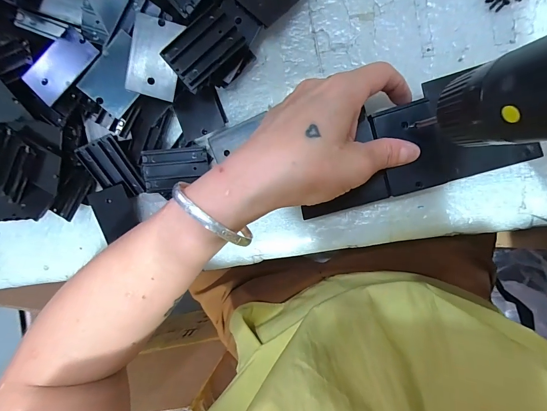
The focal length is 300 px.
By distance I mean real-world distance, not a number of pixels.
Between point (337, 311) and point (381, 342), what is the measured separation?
0.187 feet

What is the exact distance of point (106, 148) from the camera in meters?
0.251

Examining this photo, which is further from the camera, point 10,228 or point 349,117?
point 10,228

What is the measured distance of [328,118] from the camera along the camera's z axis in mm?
163

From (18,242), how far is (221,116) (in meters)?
0.241

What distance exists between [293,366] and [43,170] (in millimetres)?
254

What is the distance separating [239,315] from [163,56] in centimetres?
27.3

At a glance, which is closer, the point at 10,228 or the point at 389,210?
the point at 389,210

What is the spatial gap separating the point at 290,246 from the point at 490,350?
0.146 metres

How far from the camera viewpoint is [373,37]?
0.232m

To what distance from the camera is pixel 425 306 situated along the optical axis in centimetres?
21.8

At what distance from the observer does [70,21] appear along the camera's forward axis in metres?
0.232

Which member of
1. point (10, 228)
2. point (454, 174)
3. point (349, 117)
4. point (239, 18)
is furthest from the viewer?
point (10, 228)

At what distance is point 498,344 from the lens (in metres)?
0.167

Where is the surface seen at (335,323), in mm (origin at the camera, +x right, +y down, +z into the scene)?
(52, 98, 254)

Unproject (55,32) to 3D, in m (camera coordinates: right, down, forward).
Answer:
(-0.166, -0.132, 0.233)

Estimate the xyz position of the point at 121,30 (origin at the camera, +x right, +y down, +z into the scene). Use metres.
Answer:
(-0.110, -0.128, 0.222)

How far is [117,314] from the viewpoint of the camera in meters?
0.180

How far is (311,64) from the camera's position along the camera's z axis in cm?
24.1

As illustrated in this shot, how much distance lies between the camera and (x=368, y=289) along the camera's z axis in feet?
0.860

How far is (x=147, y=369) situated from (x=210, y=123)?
637 mm

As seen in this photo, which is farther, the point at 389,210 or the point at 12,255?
the point at 12,255

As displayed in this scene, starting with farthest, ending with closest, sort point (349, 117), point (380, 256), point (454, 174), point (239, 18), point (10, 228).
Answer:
1. point (380, 256)
2. point (10, 228)
3. point (239, 18)
4. point (454, 174)
5. point (349, 117)
